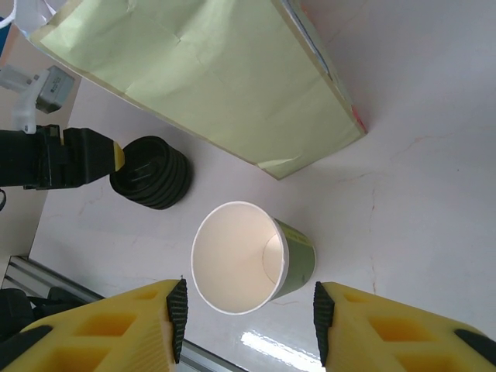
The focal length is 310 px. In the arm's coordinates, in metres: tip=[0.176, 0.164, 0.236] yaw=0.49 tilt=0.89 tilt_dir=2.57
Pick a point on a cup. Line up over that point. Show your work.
Cup: pixel (250, 259)
Going straight down, the gripper lands at: (376, 281)
Gap right in the image ~ -0.121 m
Gap up in the image ~ 0.022 m
Image right, in the arm's axes = (cos(yaw), sin(yaw)) = (cos(0.49), sin(0.49)) = (0.882, 0.471)
Image up, in the arm's axes = (-sin(yaw), cos(yaw)) = (-0.471, 0.882)
Move = gap right * image right + gap up * image up = -0.121 * (0.882, 0.471) + 0.022 * (-0.471, 0.882) = (-0.117, -0.038) m
Target = tip + move = (0.176, 0.164) + (-0.117, -0.038) = (0.059, 0.126) m
Length of the move = sqrt((-0.117)**2 + (-0.038)**2) = 0.123 m
Lined up before moving (within 0.02 m)? 0.123 >= 0.02, so no
